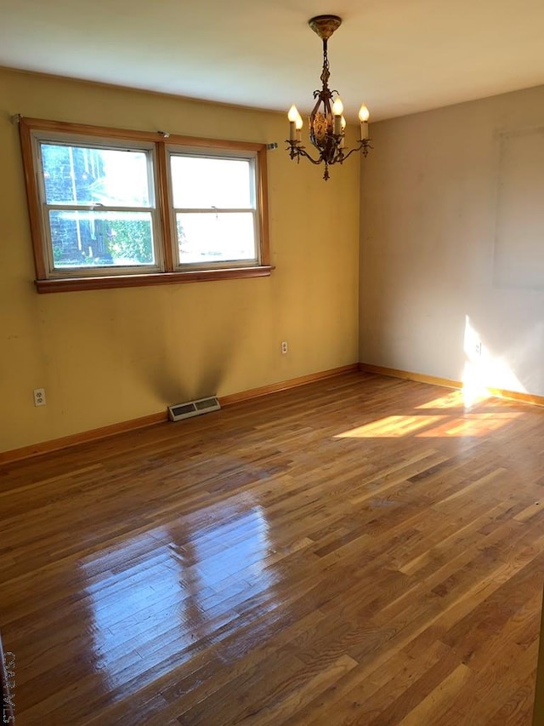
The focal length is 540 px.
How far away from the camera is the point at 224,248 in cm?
466

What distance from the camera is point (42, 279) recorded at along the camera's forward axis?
3.64 metres

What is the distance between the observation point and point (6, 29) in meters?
2.69

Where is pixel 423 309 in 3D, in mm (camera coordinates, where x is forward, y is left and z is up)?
(5211, -1468, 518)

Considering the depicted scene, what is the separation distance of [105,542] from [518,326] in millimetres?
3636

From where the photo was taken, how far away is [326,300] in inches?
216

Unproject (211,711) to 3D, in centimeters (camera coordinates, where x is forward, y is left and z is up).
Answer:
(165, 19, -107)

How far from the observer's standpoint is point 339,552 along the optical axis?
2461mm

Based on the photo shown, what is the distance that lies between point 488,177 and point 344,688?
413cm

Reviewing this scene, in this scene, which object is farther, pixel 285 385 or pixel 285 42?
pixel 285 385

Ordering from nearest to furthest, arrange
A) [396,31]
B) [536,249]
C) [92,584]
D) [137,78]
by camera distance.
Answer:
[92,584] → [396,31] → [137,78] → [536,249]

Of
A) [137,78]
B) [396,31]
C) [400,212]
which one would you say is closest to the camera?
[396,31]

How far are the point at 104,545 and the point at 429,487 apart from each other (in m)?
1.79

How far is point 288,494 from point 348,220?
11.1ft

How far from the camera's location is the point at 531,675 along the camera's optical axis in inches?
68.9

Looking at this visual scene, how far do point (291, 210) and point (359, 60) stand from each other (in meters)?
1.76

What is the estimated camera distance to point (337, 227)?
214 inches

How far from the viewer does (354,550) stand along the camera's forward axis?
248cm

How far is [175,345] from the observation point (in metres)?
4.41

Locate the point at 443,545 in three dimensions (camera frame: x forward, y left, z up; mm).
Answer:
(2496, -794, -843)

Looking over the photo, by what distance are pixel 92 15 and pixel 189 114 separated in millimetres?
1703
